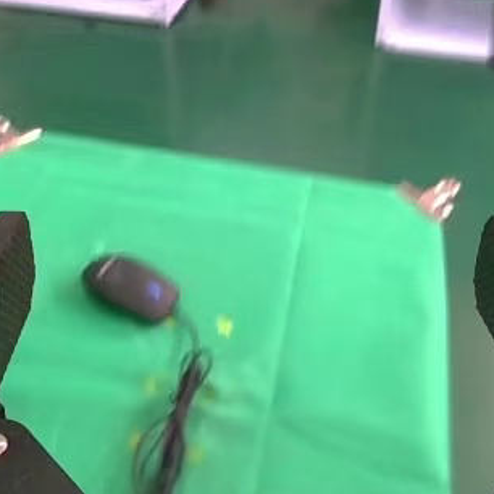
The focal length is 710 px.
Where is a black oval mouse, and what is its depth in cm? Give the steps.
Position in the image: (131, 288)
Edges: (89, 264), (175, 309)
Apparent span = √((175 − 89)² + (309 − 264)²) = 97 px
Physical span ≈ 9.3 cm
Distance = focal length × physical span / apparent span = 710 × 9.3 / 97 = 68.1 cm
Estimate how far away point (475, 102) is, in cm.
213.9
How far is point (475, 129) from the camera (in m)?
2.040
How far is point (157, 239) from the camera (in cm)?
73.4
